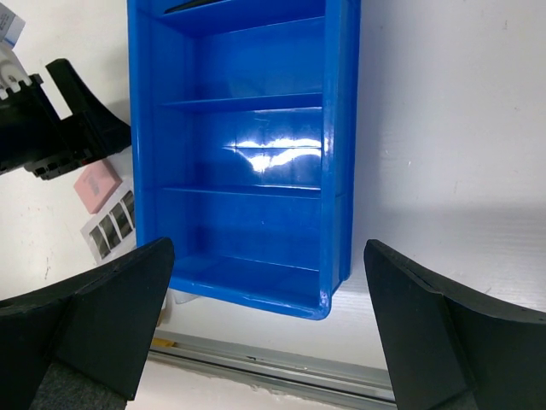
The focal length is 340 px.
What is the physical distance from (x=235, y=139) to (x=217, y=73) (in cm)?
7.5

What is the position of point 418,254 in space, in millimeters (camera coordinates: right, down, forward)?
(123, 47, 297)

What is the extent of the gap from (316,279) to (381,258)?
0.638 ft

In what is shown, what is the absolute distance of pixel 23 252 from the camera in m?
0.56

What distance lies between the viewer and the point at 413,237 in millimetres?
297

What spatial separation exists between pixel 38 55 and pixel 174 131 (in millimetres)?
320

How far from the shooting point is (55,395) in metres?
0.08

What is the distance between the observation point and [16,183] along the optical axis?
1.805 ft

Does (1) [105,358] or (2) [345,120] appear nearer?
(1) [105,358]

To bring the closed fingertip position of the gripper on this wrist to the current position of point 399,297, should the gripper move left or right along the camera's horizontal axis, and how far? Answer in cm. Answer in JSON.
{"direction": "right", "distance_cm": 4.3}

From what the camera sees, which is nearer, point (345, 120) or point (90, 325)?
point (90, 325)

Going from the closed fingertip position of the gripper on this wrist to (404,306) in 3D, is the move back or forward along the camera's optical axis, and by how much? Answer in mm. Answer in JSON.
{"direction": "back", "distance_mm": 51}

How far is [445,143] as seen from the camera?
278 mm

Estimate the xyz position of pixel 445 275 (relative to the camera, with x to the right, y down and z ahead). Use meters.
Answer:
(0.144, 0.063, 0.289)

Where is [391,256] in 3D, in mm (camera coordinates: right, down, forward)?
(39, 19, 117)

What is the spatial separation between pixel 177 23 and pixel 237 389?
0.40 m

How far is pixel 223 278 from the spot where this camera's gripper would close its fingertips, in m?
0.18

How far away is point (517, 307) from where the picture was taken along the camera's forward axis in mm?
74

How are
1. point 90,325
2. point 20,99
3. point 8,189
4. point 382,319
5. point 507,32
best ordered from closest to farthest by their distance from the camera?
point 90,325
point 382,319
point 507,32
point 20,99
point 8,189

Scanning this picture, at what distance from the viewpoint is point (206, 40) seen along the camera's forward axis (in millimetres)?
357

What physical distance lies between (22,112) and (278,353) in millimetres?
348

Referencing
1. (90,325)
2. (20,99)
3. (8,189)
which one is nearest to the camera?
(90,325)

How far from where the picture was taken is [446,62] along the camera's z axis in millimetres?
272

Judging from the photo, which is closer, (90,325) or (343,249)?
(90,325)

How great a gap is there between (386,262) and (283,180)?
22.8cm

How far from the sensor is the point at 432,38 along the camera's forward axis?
0.898 ft

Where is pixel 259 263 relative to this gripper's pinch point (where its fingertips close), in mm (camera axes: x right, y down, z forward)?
(-16, 46, 210)
